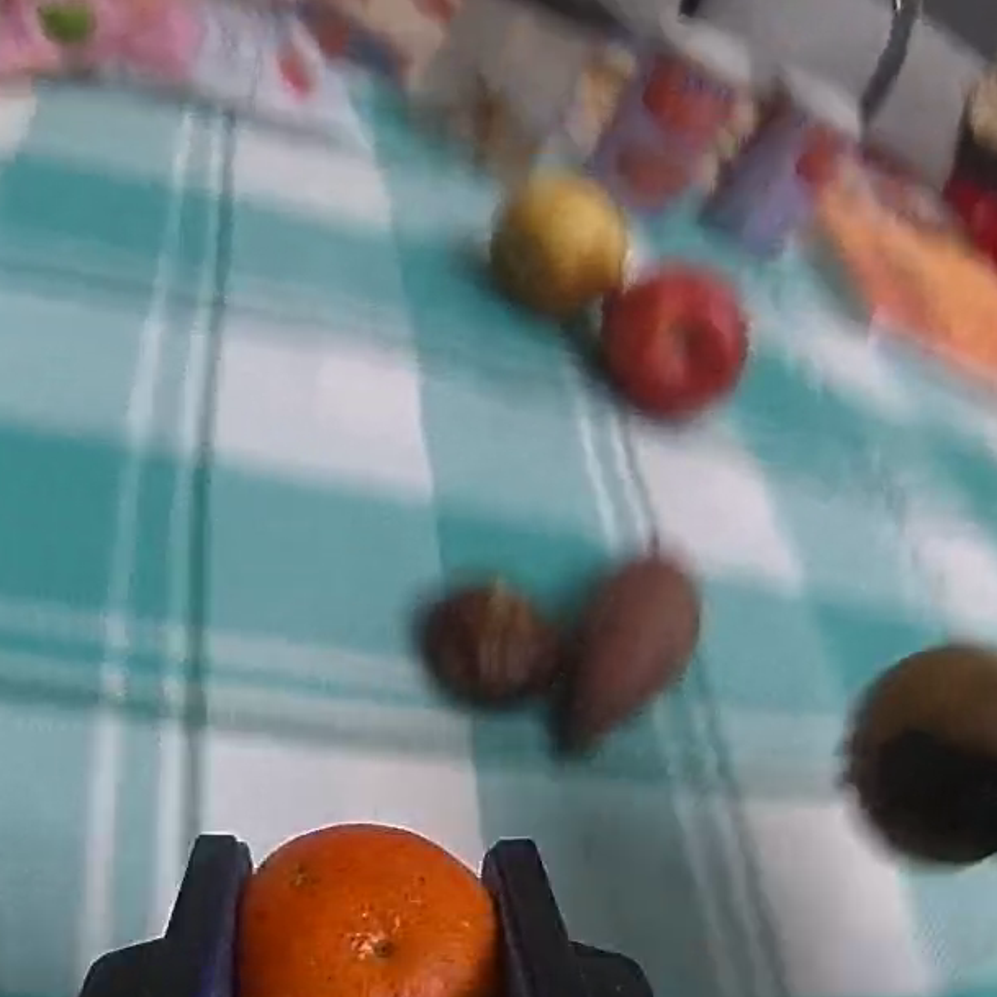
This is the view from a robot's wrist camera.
Q: If the arm must stay on the far side of the apple from the dark round fruit at (x=483, y=644), which side of the apple should it be on, right or left?
A: right
Q: If you index the photo as a matrix with rows counted from the top, does the pear sit in a later row than the sweet potato?
A: no
Q: Which way, right or left, should you tell someone standing in front of the camera and facing it to turn so the apple is straight ahead?
A: left
Q: Does the left side of the frame lie nearer to the checked cloth at (x=112, y=542) than the right side does?
A: yes
